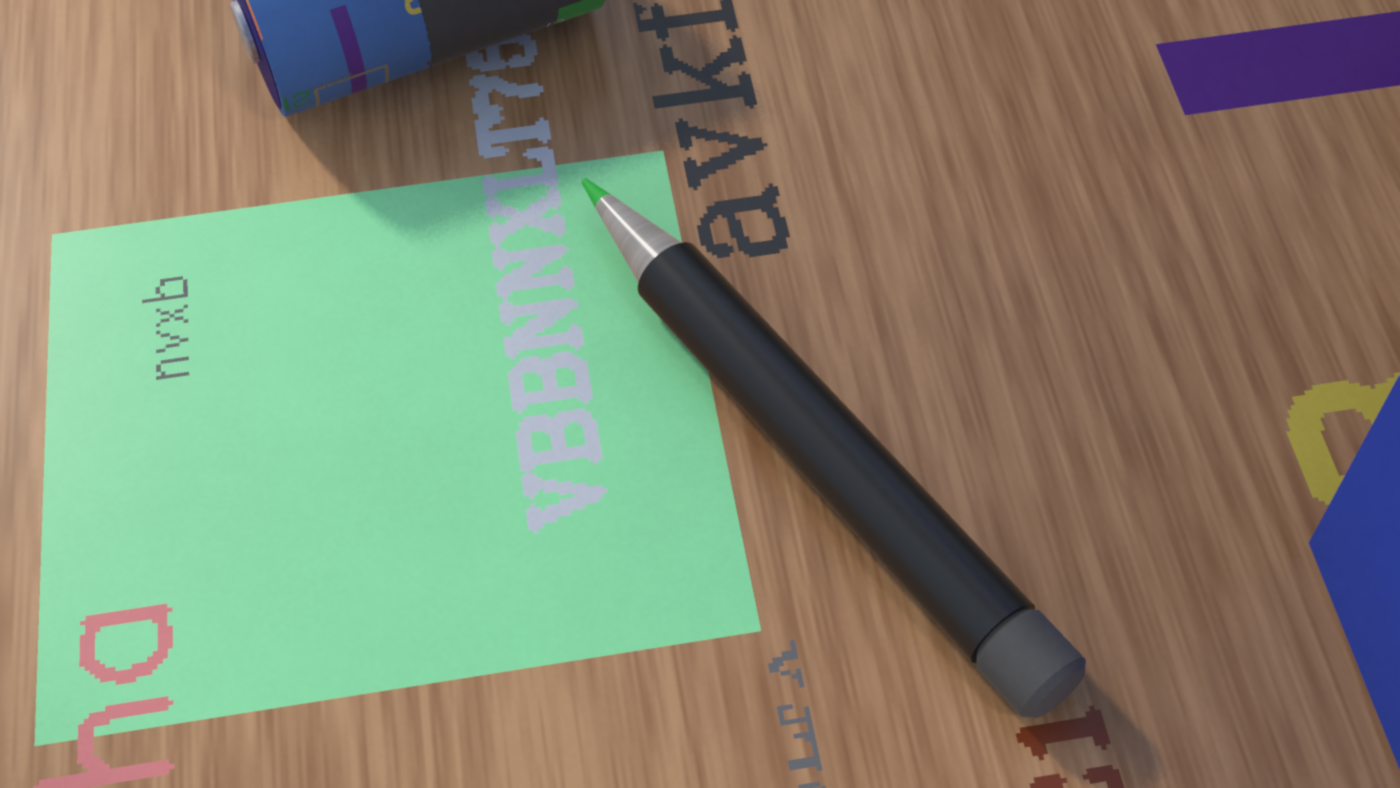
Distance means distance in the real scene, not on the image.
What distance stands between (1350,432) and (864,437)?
64 mm

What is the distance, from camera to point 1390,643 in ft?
0.687

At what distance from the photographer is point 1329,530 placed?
222mm

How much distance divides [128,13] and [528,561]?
0.116m

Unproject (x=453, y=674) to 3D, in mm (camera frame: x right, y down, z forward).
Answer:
(-30, 34, 222)

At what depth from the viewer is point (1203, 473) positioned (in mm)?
235

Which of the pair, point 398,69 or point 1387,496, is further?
point 398,69

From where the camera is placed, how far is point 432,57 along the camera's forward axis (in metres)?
0.265

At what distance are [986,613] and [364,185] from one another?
0.360ft

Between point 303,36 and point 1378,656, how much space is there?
159 millimetres

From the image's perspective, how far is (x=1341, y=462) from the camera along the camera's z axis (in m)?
0.236

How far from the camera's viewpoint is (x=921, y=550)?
0.219 m

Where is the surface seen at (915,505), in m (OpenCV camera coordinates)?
(0.026, 0.013, 0.222)

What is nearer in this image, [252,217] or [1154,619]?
[1154,619]

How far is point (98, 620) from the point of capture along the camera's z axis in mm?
226

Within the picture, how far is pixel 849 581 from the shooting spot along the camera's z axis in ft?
0.747

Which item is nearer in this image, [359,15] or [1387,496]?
[1387,496]
